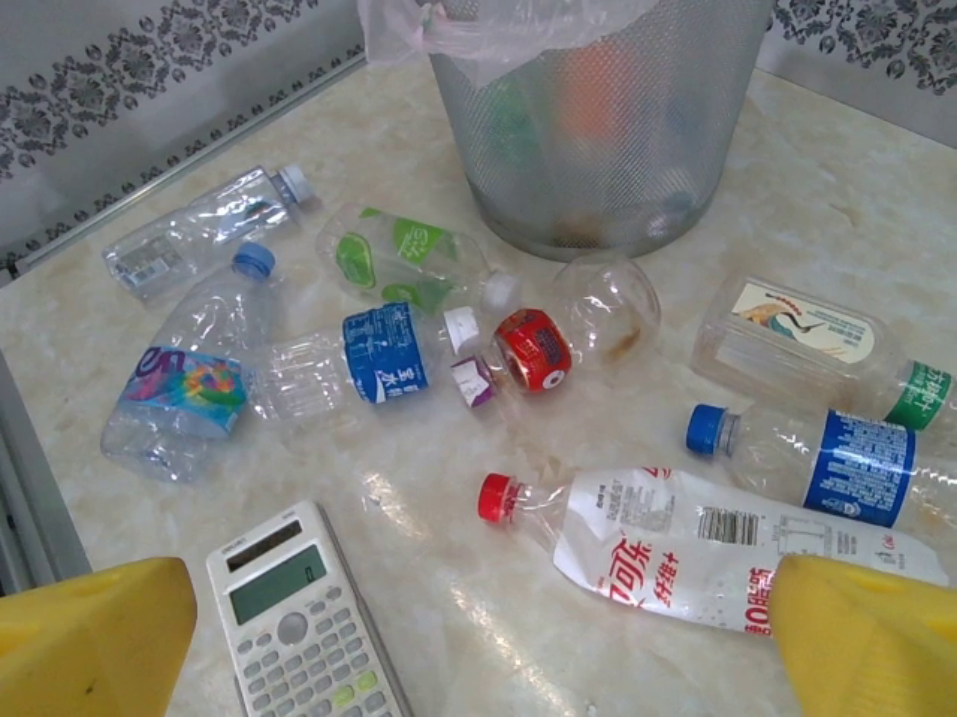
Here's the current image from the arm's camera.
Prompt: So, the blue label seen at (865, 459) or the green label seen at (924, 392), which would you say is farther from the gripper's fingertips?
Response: green label

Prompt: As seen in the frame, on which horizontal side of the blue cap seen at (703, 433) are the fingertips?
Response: left

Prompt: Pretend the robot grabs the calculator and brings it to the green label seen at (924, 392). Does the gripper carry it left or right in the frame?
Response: right

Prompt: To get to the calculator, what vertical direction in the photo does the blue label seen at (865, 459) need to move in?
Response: down

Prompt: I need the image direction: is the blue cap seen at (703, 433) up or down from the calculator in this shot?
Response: up

